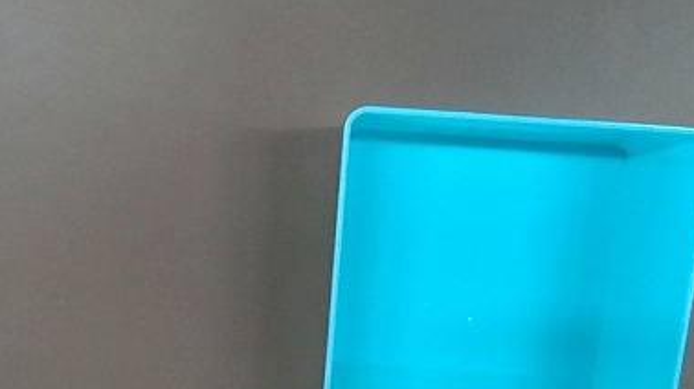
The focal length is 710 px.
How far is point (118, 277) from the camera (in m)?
0.576
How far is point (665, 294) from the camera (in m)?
0.491
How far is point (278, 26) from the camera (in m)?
0.540
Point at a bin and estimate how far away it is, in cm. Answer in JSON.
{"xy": [511, 349], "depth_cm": 58.0}
